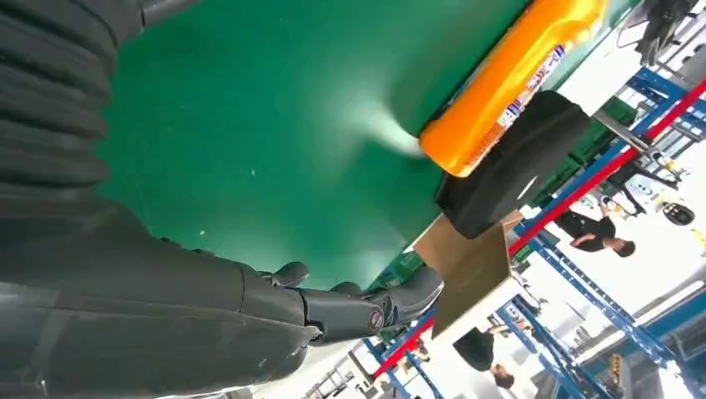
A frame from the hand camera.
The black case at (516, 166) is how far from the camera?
0.568 metres from the camera.
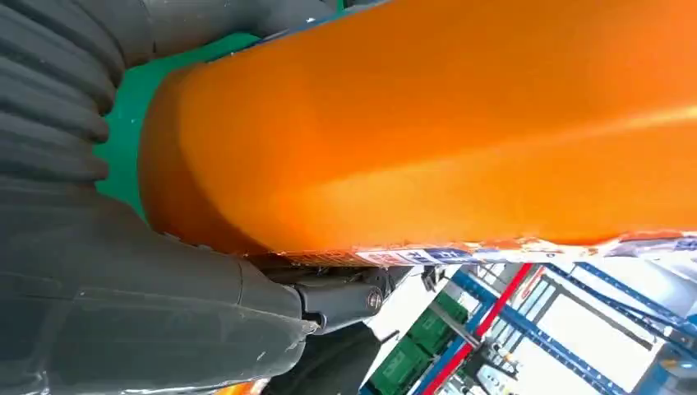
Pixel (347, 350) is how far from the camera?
0.663 metres from the camera.
